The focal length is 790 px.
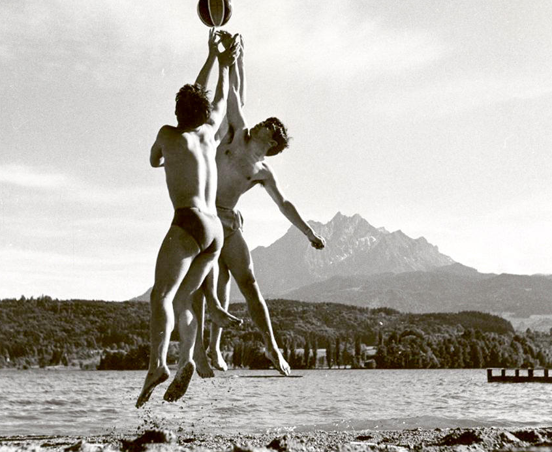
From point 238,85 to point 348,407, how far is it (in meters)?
52.0

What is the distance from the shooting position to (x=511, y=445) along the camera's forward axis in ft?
26.5

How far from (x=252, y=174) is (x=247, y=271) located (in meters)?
1.03

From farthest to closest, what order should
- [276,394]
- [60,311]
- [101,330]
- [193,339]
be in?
[276,394], [60,311], [101,330], [193,339]

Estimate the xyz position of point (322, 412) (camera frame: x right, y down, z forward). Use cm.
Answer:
(276, 1118, 4749)

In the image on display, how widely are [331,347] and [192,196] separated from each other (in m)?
51.1

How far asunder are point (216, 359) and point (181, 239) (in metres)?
1.75

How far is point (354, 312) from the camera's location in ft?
209

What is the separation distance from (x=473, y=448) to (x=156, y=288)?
11.1ft

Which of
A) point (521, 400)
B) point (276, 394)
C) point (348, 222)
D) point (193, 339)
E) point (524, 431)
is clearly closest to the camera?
point (193, 339)

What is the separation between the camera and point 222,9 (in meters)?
8.75

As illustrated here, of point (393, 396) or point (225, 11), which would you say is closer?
point (225, 11)

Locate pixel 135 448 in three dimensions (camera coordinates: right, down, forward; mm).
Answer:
(-1287, 2035, 7245)

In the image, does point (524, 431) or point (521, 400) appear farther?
point (521, 400)

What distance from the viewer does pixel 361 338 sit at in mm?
68429

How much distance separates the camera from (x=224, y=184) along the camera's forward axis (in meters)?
8.38

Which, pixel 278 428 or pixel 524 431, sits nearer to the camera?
pixel 524 431

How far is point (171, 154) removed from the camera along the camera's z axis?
753 centimetres

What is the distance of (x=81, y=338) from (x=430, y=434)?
46629 mm

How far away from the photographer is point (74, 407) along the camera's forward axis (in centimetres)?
5989

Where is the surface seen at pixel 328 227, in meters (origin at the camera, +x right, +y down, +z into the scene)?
(0.83, 0.02, 12.50)

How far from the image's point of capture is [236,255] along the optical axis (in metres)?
8.40

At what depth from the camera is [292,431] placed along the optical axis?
21.7 metres
